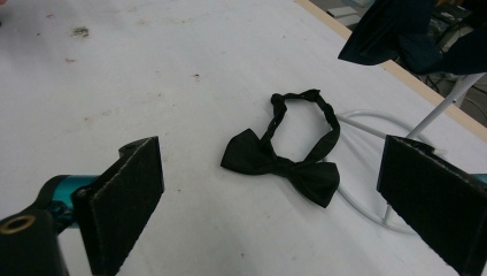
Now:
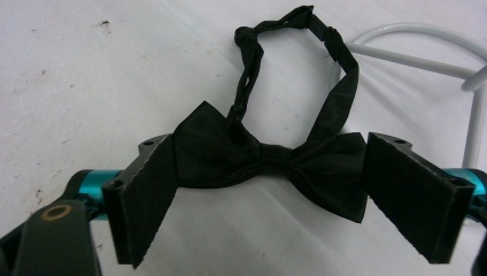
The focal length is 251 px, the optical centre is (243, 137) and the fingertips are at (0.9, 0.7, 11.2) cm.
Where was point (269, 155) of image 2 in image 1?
[282, 162]
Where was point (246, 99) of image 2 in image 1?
[273, 131]
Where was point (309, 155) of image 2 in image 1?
[303, 167]
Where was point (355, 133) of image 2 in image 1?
[332, 163]
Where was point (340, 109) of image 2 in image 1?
[325, 148]
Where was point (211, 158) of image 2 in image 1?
[248, 157]
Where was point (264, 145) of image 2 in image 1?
[279, 157]
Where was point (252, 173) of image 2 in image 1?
[270, 170]
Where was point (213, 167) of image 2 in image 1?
[248, 162]
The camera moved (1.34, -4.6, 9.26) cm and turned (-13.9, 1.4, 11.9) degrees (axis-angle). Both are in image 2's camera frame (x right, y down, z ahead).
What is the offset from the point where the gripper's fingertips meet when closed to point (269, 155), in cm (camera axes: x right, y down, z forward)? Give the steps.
In image 1: (282, 162)
Lens distortion: small
Without the rotation = (282, 162) rotated by (13.9, -1.4, -11.9) degrees = (274, 93)
Shift in y = 93 - 155 = -62 px
Pixels from centre = 93 - 137 = -44 px
Depth = (focal length * move down - pixels from centre * move ahead) / shift = (251 * (-4.6) - (-44) * 9.26) / (-62) = (-1154.6 - (-407.44)) / (-62) = -747.16 / (-62) = 12.1 cm
Right of the camera = (x - centre x) * depth / focal length = (269 - 243) * 12.1 / 251 = 1.3 cm
Down from the camera = (y - centre y) * depth / focal length = (155 - 137) * 12.1 / 251 = 0.9 cm
Offset = (right, down, depth) - fingertips = (1.3, 0.9, 12.1) - (0.9, 0.7, 11.2) = (0.4, 0.2, 0.9) cm
Would the fingertips close on that exact spot? maybe
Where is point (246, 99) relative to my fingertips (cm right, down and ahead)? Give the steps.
In image 1: (273, 131)
Lens distortion: small
Without the rotation = (273, 131) rotated by (13.9, -1.4, -11.9) degrees = (259, 63)
Shift in y = 63 - 99 = -36 px
Pixels from centre = 63 - 137 = -74 px
Depth = (focal length * move down - pixels from centre * move ahead) / shift = (251 * (-4.6) - (-74) * 9.26) / (-36) = (-1154.6 - (-685.24)) / (-36) = -469.36 / (-36) = 13.0 cm
Right of the camera = (x - centre x) * depth / focal length = (246 - 243) * 13.0 / 251 = 0.2 cm
Down from the camera = (y - centre y) * depth / focal length = (99 - 137) * 13.0 / 251 = -2.0 cm
Offset = (right, down, depth) - fingertips = (0.2, -2.0, 13.0) - (0.9, 0.7, 11.2) = (-0.7, -2.7, 1.8) cm
Would the fingertips close on that exact spot? no
